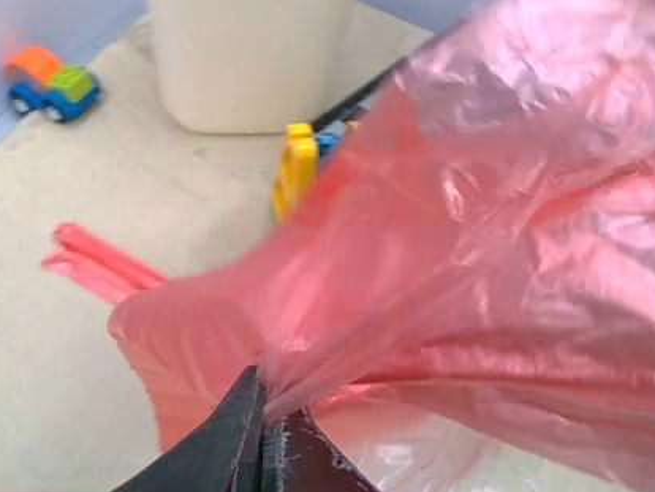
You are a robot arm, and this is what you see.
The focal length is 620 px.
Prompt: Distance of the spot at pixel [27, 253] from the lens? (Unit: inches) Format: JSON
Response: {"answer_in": 21.5}

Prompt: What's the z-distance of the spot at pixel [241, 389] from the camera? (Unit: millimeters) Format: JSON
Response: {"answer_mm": 124}

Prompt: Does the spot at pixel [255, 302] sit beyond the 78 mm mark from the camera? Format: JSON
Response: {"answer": true}

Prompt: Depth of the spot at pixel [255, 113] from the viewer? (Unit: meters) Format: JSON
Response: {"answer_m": 0.633}

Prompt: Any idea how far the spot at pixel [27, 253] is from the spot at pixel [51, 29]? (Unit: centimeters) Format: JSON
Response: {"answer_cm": 27.5}

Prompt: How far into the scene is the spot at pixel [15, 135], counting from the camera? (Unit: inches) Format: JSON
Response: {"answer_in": 24.5}

